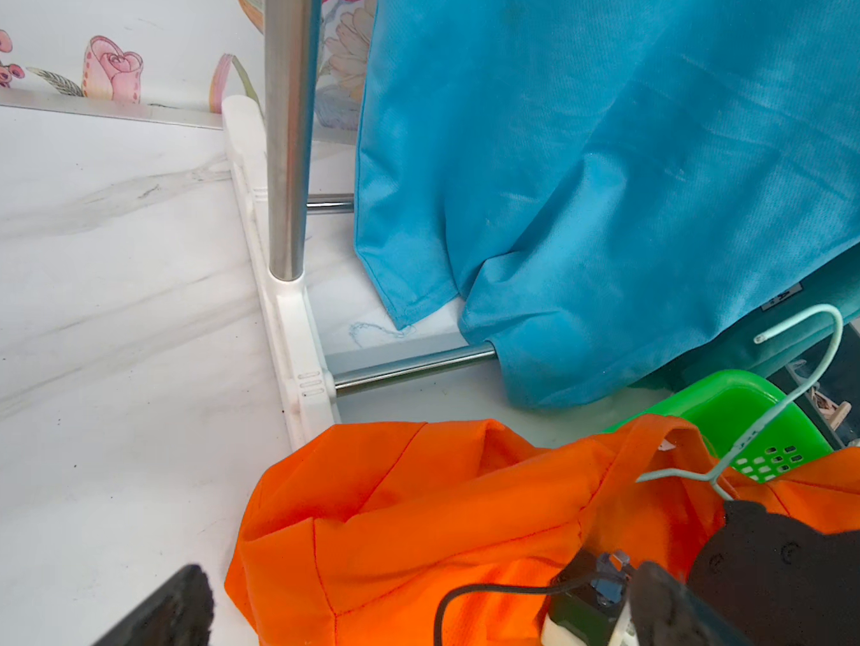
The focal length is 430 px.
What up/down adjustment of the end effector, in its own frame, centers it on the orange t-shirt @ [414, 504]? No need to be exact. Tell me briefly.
The gripper should go 2 inches down.
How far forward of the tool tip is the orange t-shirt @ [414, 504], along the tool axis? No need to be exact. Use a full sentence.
The remaining forward travel before the fingers are even with the orange t-shirt @ [414, 504] is 3 inches.
